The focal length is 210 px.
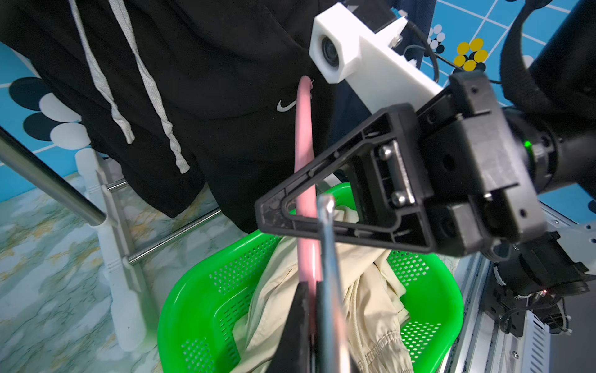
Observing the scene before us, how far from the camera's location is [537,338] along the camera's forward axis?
0.38 meters

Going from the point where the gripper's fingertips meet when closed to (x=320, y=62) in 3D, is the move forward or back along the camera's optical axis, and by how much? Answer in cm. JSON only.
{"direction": "forward", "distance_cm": 5.2}

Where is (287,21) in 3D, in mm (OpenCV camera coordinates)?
(-18, -126, 183)

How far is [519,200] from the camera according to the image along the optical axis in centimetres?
7.4

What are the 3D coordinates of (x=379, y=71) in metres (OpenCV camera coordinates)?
(0.043, -0.059, 0.128)

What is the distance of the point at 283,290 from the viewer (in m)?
0.29

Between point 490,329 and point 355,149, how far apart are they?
19.98 inches

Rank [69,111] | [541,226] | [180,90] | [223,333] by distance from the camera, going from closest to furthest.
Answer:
[541,226]
[180,90]
[223,333]
[69,111]

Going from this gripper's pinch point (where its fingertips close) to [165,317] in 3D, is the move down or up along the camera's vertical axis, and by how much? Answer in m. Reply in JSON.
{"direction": "down", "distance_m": 0.107}

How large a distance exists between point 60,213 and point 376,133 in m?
0.58

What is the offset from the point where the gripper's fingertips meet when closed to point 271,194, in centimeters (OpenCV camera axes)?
(-1.8, -4.2, 0.6)

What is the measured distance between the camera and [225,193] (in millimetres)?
373

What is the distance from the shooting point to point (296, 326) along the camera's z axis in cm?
6.9

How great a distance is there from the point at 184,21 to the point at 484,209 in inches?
10.29

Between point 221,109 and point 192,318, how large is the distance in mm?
260

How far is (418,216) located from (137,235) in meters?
0.48

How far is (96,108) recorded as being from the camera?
0.30 meters

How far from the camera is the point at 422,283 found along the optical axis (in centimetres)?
34.6

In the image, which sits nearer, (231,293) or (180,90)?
(180,90)

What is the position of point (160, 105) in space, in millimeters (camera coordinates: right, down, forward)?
(-193, -85, 270)

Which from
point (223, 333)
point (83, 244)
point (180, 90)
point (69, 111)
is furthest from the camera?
point (69, 111)

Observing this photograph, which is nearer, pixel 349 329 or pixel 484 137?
pixel 484 137

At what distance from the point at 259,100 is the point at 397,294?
36.2cm

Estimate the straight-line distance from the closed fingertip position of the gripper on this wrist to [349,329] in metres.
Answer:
0.25

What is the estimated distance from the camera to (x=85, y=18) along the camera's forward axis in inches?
8.39

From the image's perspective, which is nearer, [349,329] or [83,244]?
[349,329]

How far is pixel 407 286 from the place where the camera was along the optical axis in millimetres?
368
